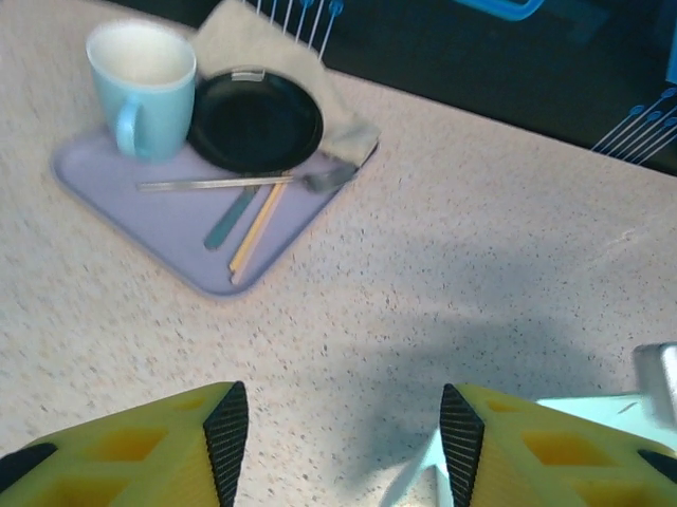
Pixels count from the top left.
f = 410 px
- gripper aperture needed for the light blue mug at <144, 66>?
- approximately 79 mm
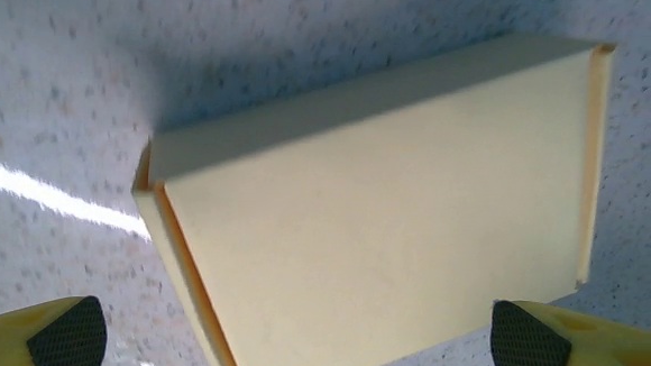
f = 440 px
- gripper aperture needed for the paper box at <342, 228>?
- approximately 108 mm
